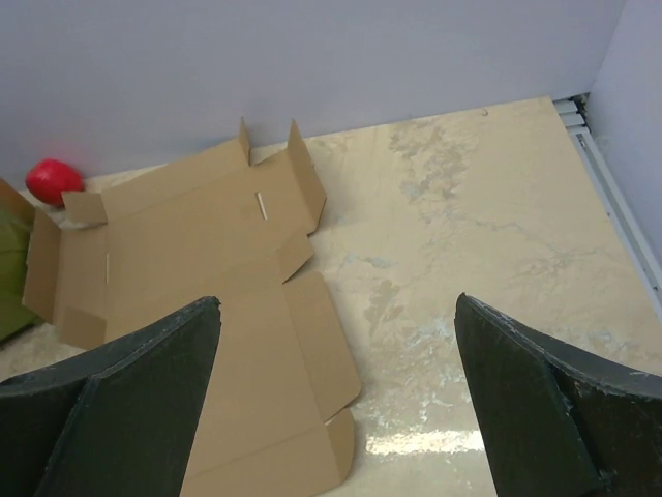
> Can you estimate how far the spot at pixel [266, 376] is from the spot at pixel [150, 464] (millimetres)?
approx. 390 mm
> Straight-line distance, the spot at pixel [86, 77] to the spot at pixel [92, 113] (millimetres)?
approx. 66 mm
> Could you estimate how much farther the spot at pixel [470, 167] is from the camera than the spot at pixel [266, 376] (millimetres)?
approx. 103 mm
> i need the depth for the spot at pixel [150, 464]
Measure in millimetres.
approx. 95 mm
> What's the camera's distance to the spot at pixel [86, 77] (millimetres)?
approx. 577 mm
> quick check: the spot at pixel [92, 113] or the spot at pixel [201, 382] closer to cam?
the spot at pixel [201, 382]
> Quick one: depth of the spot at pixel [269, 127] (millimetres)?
approx. 661 mm
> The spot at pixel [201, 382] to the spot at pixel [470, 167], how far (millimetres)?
approx. 528 mm
